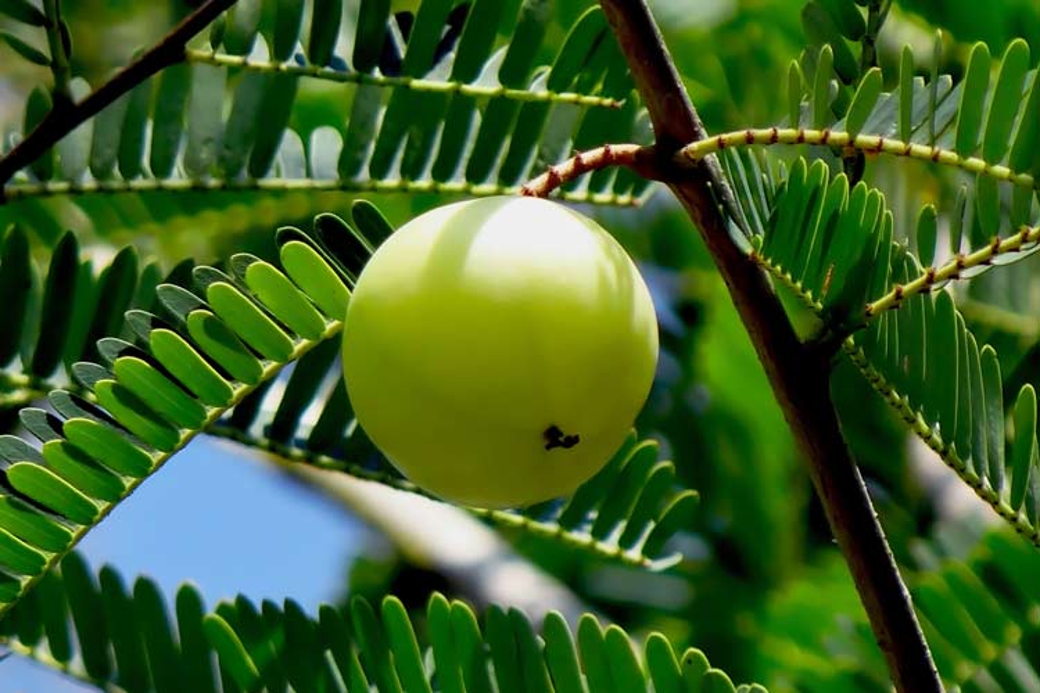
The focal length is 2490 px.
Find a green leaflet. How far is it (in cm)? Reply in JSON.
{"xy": [972, 100], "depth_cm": 24.7}
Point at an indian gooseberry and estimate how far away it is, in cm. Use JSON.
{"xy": [498, 349], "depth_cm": 22.7}
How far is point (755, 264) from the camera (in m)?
0.25
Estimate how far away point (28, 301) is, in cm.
30.3
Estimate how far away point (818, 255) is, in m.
0.25
